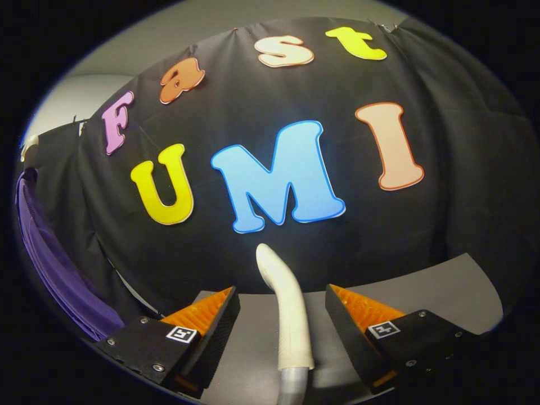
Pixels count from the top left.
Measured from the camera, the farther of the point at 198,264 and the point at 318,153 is the point at 198,264.
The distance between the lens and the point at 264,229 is 56.7 centimeters.
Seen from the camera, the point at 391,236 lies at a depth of 46.7 centimeters.
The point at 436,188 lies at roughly 38.1 centimeters from the camera.
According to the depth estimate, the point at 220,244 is 62.3 centimeters from the camera.
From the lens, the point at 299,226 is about 53.5 centimeters away.
